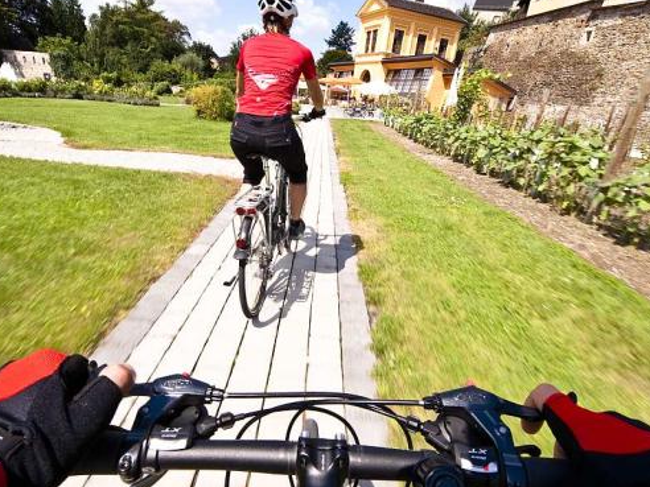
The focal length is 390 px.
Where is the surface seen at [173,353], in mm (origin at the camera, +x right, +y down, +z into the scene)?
(-1143, 830, 2876)

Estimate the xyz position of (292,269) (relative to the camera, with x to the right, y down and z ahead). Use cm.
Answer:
(-38, 31, 454)

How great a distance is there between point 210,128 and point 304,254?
14.6 m

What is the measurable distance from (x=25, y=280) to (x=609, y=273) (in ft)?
22.8

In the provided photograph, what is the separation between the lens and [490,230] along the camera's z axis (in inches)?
259

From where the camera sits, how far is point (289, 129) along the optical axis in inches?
144

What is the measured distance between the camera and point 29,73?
57.7 metres

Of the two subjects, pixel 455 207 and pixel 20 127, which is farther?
pixel 20 127

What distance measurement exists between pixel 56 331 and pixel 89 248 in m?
1.74

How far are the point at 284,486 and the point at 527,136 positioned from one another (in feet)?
31.0

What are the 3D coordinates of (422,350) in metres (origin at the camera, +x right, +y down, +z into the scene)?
(0.80, 0.89, 3.20)

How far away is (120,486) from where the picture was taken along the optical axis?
74.4 inches

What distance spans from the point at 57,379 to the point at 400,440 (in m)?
2.05

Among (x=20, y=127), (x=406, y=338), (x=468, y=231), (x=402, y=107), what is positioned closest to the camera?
(x=406, y=338)

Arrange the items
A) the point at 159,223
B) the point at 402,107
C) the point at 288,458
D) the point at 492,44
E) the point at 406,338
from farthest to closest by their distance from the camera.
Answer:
the point at 492,44 → the point at 402,107 → the point at 159,223 → the point at 406,338 → the point at 288,458

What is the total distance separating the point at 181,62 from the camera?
63933mm

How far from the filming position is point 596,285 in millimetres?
4845

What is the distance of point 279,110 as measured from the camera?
3589mm

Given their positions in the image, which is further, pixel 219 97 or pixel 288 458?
pixel 219 97

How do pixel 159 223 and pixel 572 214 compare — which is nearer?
pixel 159 223

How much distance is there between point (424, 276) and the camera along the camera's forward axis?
4584 millimetres

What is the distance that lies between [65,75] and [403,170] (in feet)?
197

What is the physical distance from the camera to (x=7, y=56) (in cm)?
5657
